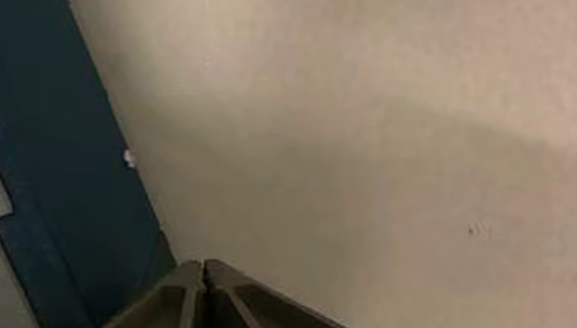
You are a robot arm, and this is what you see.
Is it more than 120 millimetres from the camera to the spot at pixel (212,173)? yes
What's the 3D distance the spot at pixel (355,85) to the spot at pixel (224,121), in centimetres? 3.6 centimetres
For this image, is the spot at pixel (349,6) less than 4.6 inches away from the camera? no
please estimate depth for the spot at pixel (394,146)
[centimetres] 18.4 centimetres
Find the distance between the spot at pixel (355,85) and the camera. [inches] 7.0 inches
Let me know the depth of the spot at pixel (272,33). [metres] 0.173 metres
